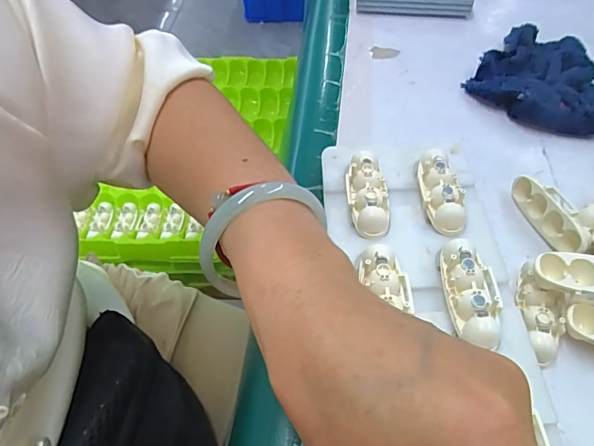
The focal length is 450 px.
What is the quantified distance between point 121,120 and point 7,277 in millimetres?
100

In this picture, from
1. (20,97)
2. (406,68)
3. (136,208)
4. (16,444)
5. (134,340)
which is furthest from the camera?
(136,208)

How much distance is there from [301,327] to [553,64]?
356 millimetres

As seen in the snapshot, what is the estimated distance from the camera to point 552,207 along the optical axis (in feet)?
0.879

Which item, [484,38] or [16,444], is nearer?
[16,444]

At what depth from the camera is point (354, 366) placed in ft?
0.407

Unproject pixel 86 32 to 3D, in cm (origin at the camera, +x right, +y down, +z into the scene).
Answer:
(-11.1, -10.1, 25.0)

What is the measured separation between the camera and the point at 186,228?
1.902ft

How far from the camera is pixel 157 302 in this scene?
42.3 centimetres

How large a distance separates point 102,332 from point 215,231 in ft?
0.574

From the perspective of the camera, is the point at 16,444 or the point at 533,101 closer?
the point at 16,444

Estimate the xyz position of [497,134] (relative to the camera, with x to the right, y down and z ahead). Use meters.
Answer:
(0.158, -0.069, 0.341)

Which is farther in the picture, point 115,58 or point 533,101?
point 533,101

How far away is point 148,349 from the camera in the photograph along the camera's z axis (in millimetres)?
310

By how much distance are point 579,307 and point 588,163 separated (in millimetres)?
139

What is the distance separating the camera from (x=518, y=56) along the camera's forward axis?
0.375m

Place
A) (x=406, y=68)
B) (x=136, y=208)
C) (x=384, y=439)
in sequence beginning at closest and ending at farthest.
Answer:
(x=384, y=439) < (x=406, y=68) < (x=136, y=208)

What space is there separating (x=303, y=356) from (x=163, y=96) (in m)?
0.179

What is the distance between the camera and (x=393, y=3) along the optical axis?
451 mm

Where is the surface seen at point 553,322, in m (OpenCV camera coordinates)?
(0.136, 0.053, 0.228)

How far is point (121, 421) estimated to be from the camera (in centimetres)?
27.3

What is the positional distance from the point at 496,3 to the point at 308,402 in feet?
1.586

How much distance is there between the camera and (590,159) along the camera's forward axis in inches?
12.46
